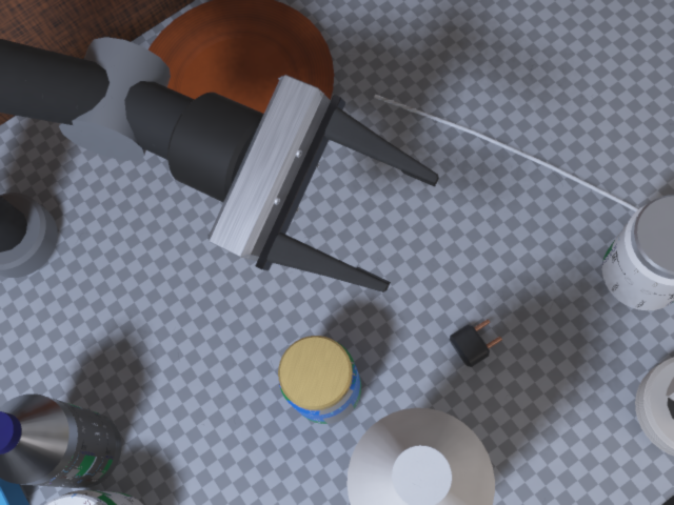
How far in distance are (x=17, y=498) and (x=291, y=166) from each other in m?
0.421

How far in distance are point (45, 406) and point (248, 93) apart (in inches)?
15.00

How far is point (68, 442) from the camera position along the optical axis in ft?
2.029

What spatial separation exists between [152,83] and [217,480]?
1.179ft

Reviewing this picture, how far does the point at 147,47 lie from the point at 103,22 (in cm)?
5.2

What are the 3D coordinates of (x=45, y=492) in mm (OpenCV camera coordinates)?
(-266, 220, 723)

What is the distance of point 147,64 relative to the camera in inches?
22.16

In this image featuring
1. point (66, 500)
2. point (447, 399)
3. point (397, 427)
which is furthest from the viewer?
point (447, 399)

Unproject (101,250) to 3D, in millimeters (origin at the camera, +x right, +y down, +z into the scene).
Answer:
(-236, -2, 793)

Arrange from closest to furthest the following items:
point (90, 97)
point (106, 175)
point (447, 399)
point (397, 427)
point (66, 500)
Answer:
1. point (397, 427)
2. point (90, 97)
3. point (66, 500)
4. point (447, 399)
5. point (106, 175)

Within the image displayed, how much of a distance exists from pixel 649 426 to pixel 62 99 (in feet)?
1.738

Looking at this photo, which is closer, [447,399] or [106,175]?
[447,399]

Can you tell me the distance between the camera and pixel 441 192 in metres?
0.780

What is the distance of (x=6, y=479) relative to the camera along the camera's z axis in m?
0.609

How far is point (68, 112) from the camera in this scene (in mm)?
534

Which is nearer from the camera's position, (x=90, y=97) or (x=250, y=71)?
(x=90, y=97)

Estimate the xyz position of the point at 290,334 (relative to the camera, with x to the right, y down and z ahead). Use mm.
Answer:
(-44, 77, 749)

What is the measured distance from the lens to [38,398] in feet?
2.051

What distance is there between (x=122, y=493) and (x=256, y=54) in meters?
0.460

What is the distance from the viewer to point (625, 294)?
2.306 feet

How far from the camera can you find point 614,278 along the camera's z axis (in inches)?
27.65

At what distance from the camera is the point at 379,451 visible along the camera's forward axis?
1.483ft

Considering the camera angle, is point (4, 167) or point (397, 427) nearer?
point (397, 427)
